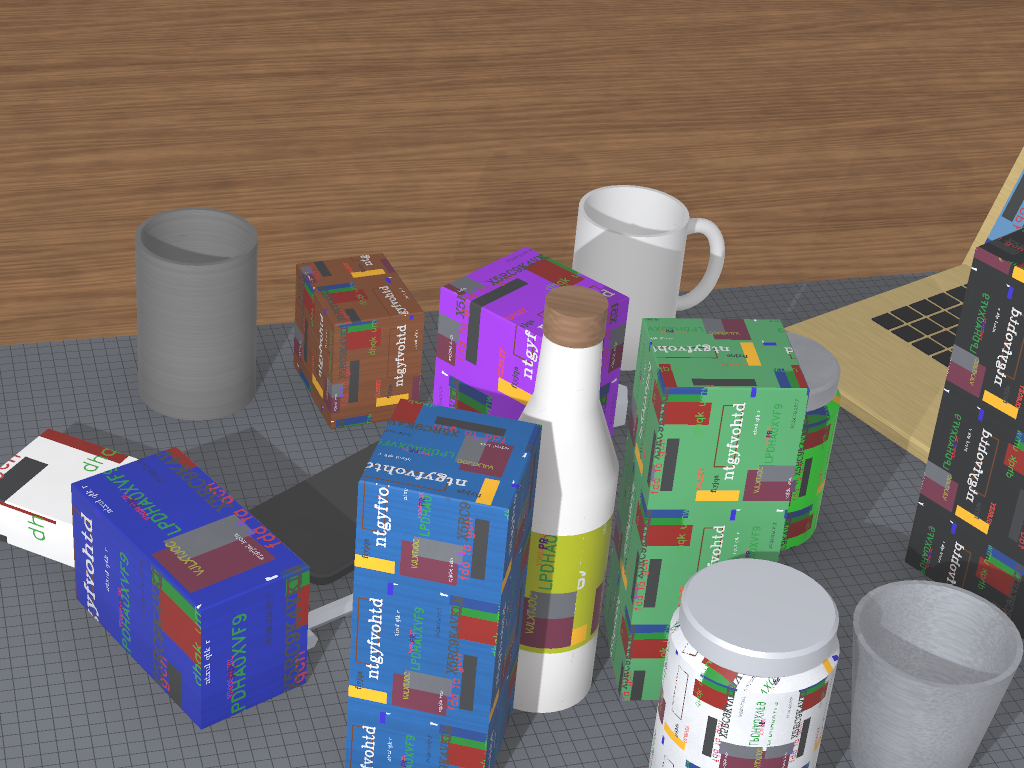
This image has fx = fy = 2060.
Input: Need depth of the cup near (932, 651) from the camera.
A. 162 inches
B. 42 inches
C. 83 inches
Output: B. 42 inches
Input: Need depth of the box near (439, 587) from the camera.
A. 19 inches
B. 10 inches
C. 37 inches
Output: C. 37 inches
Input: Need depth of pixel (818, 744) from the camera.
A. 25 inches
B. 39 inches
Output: B. 39 inches
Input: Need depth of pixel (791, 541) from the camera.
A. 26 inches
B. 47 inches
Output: B. 47 inches
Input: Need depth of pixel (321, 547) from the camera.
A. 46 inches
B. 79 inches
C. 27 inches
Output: A. 46 inches
